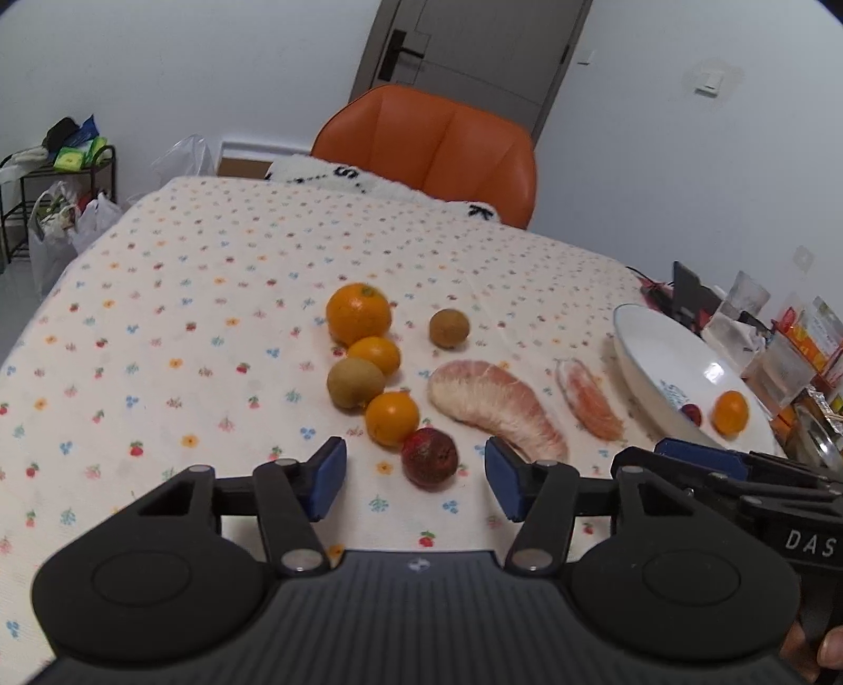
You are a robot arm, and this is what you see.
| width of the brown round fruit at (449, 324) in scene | 0.027 m. |
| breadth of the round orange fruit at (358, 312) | 0.037 m. |
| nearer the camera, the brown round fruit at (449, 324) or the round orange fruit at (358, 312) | The round orange fruit. |
